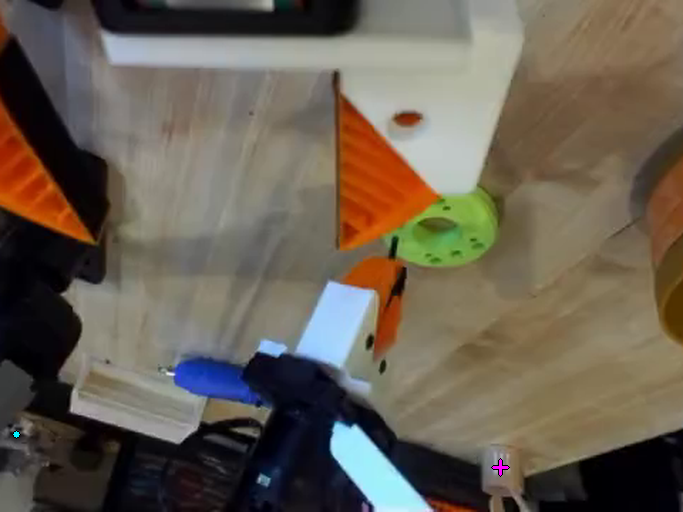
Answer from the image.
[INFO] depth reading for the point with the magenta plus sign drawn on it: 74.7 centimeters
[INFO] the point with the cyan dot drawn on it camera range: 160.1 centimeters
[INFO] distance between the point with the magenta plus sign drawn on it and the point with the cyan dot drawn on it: 151.4 centimeters
